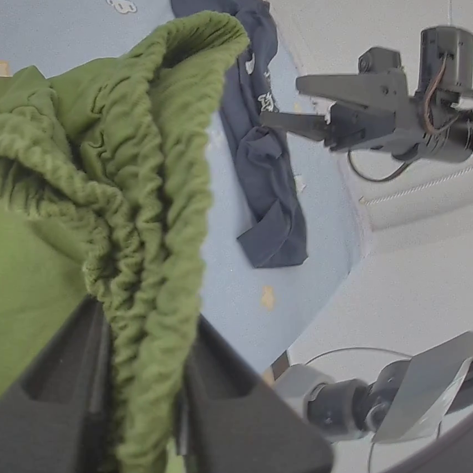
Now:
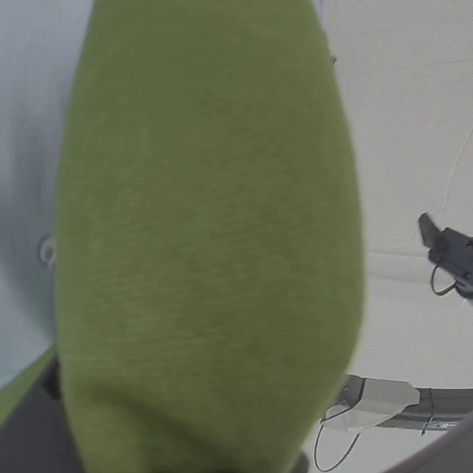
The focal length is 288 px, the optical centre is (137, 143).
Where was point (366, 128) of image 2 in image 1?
[338, 56]
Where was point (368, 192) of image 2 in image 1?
hidden
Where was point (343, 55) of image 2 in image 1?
out of view
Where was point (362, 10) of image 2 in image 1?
out of view
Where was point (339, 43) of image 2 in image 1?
out of view
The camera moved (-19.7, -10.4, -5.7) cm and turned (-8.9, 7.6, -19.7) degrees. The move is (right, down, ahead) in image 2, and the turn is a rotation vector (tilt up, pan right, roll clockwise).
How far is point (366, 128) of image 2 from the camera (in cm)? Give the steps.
In image 1: (338, 56)
Lens distortion: too large to triangulate
Depth ≈ 72.7 cm
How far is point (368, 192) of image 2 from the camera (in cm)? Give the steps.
In image 1: hidden, so can't triangulate
Depth ≈ 70.2 cm
